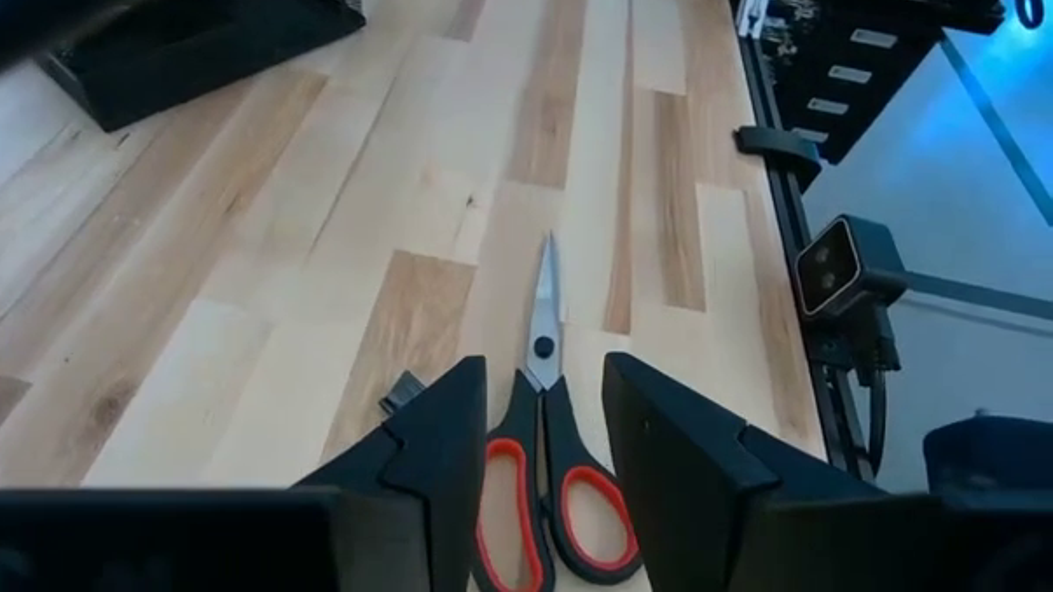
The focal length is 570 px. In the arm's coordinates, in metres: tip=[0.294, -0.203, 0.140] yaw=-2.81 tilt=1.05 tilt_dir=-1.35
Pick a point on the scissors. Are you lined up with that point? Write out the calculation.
Scissors: at (564, 440)
Spot straight below the gripper: (456, 570)
Offset right in the picture ≈ 0.045 m
Offset up in the picture ≈ 0.053 m
Picture right, in the arm's axes = (cos(yaw), sin(yaw)) = (cos(-2.81), sin(-2.81)) = (-0.946, -0.326)
Picture up, in the arm's axes = (-sin(yaw), cos(yaw)) = (0.326, -0.946)
Move = offset right * picture right + offset up * picture up = 0.045 * (-0.946, -0.326) + 0.053 * (0.326, -0.946) = (-0.025, -0.065) m
Goal = tip + move = (0.294, -0.203) + (-0.025, -0.065) = (0.269, -0.268) m
Length of the move = sqrt((-0.025)^2 + (-0.065)^2) = 0.070 m
Lined up (within 0.02 m)? 0.070 >= 0.02, so no
